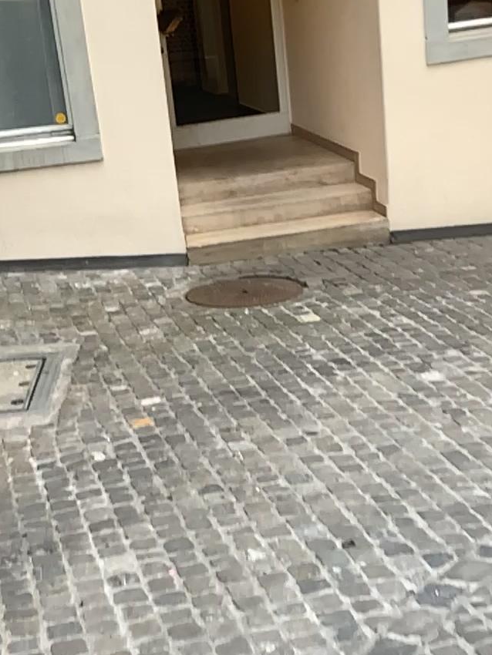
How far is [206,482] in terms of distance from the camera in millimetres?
4265

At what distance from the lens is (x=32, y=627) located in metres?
3.34

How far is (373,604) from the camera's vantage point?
3.35 m

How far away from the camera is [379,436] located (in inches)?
182

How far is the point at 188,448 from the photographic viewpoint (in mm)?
4586

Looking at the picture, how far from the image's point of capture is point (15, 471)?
453cm
